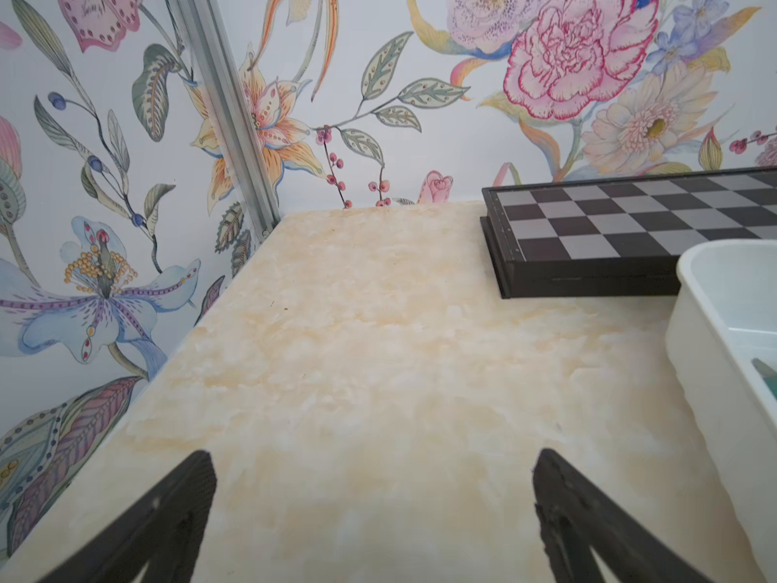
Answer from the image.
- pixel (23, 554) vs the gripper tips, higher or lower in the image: lower
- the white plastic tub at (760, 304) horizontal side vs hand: right
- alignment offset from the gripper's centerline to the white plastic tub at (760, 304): right 255 millimetres and down 20 millimetres
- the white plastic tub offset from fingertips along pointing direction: 125 millimetres
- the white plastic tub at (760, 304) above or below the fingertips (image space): above
